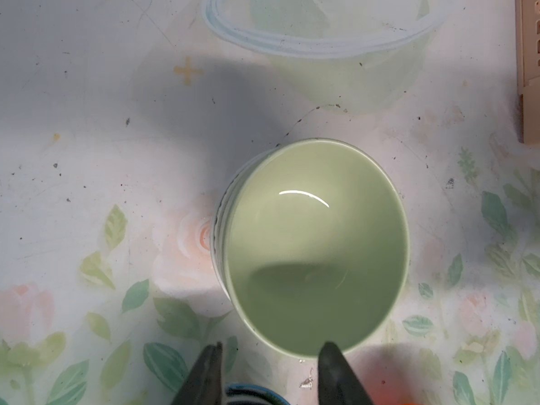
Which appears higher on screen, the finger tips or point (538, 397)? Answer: the finger tips
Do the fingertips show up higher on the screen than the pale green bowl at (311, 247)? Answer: no
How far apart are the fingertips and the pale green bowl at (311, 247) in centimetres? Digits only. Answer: 17.7
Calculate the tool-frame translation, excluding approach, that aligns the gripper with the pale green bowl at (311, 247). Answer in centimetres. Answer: 3.6 right, 8.7 down
